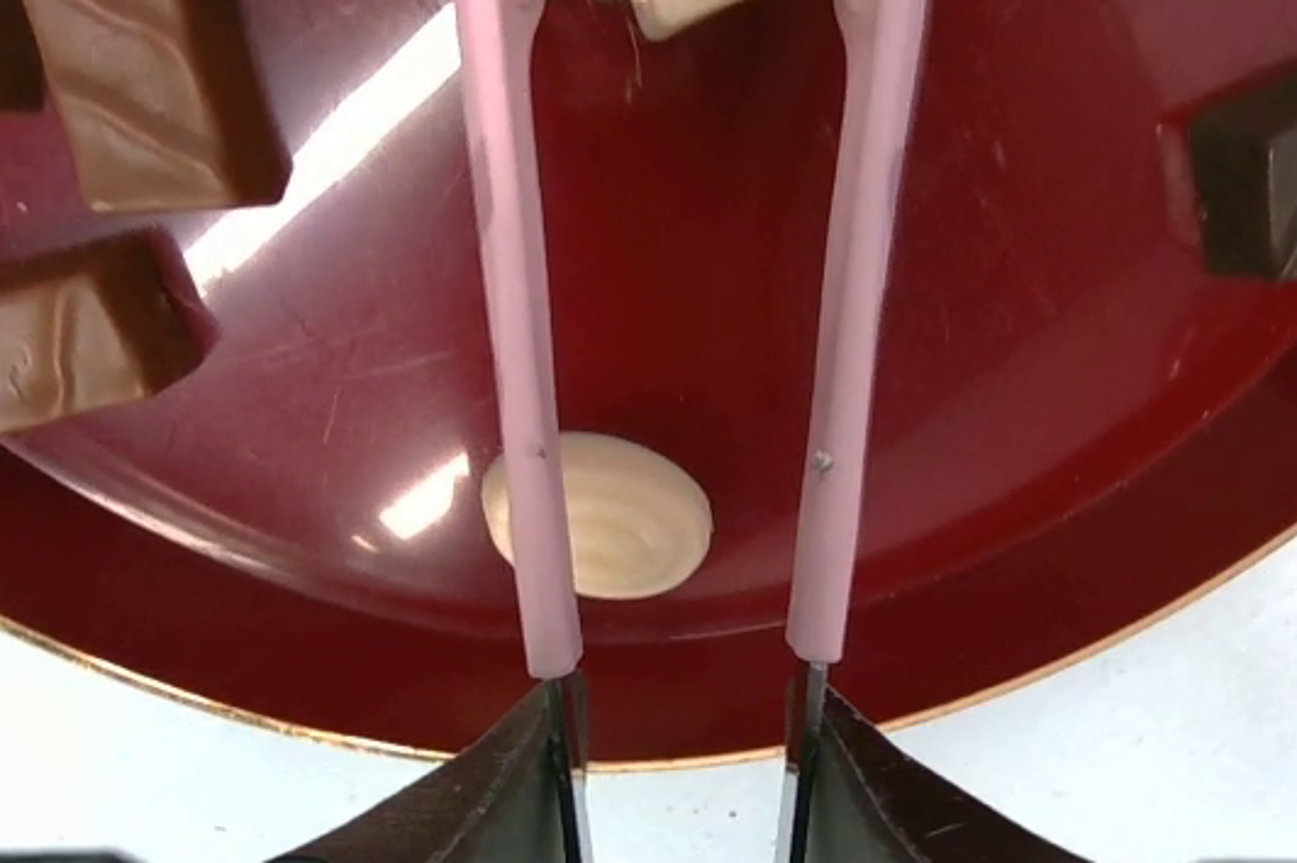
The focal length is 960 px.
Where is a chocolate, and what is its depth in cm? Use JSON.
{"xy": [54, 337], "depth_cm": 12.7}
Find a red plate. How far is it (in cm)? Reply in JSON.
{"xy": [1110, 422], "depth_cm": 16.8}
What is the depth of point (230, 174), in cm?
12.0
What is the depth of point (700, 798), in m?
0.211
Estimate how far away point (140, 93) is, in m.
0.114
